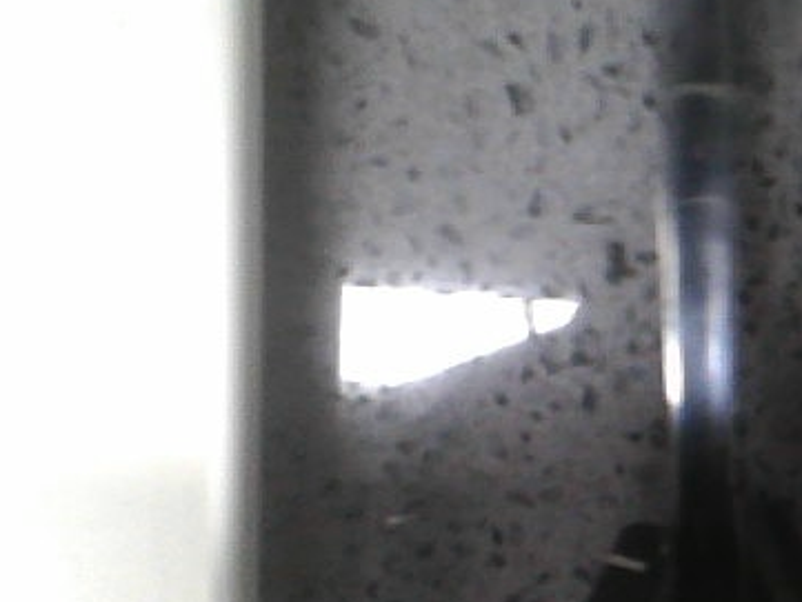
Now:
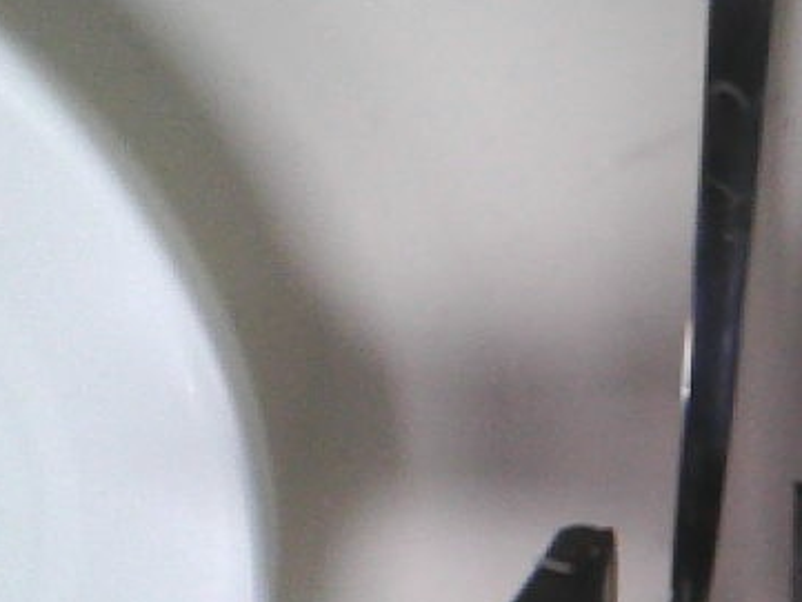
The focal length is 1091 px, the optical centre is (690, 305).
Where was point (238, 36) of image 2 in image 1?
out of view
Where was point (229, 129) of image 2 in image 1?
out of view
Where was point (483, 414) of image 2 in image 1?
out of view
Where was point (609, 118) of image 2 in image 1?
out of view
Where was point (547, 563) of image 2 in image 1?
on the gripper
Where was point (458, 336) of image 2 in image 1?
out of view
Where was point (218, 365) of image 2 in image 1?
out of view
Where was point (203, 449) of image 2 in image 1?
out of view
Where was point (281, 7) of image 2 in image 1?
out of view
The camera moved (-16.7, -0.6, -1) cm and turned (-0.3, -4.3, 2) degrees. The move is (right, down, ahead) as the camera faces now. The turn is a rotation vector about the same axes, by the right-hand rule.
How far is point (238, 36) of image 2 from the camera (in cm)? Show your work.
Match in image 1: out of view, so can't triangulate
Depth ≈ 13.5 cm
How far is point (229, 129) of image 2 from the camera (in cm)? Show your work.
Match in image 1: out of view, so can't triangulate
Depth ≈ 13.7 cm
